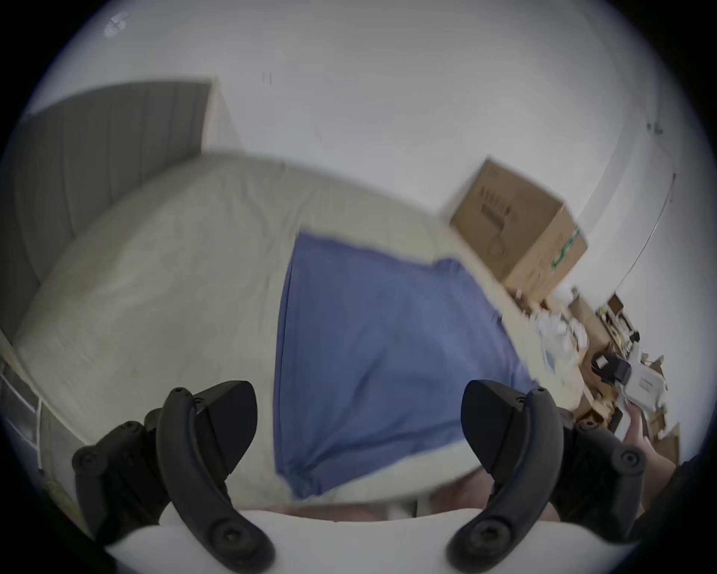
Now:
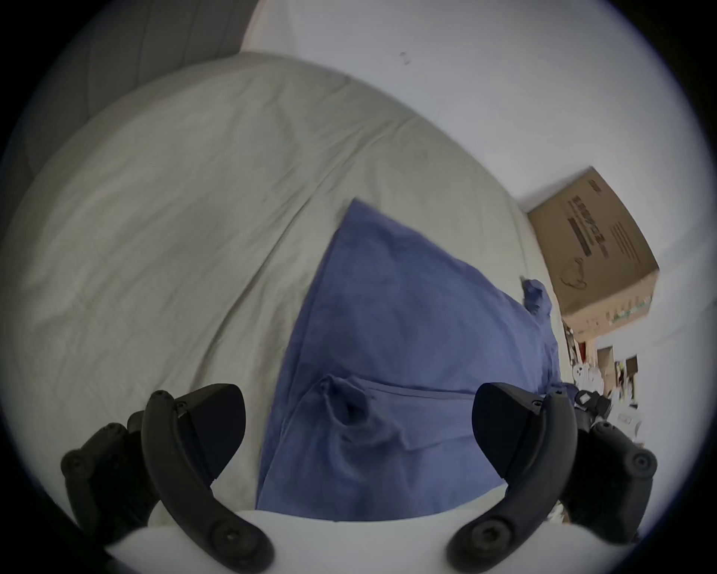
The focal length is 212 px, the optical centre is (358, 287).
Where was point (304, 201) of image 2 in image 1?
[277, 243]
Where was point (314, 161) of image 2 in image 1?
[277, 225]
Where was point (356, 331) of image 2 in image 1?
[310, 285]
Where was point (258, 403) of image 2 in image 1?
[271, 312]
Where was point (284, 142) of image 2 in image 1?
[260, 218]
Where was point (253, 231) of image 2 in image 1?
[258, 256]
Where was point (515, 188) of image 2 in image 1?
[433, 205]
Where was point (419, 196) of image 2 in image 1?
[338, 230]
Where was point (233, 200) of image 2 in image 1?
[245, 246]
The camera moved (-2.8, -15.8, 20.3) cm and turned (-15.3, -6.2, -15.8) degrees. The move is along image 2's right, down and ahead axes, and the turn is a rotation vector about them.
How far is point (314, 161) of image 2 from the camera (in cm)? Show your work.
Match in image 1: (277, 225)
Lens distortion: too large to triangulate
Estimated depth ≈ 22.6 cm
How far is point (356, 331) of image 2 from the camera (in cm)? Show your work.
Match in image 1: (310, 285)
Lens distortion: small
Corrected for the turn = (310, 285) rotated by (15.3, 6.2, 15.8) degrees = (342, 218)
Parallax in y = 218 − 331 = -113 px
Pixels from centre = 218 − 287 = -69 px
Depth = (focal length × move down − pixels from centre × move ahead) ÷ parallax = (212 × (-15.8) − (-69) × 20.3) ÷ (-113) = (-3349.6 − (-1400.7)) ÷ (-113) = -1948.9 ÷ (-113) = 17.2 cm
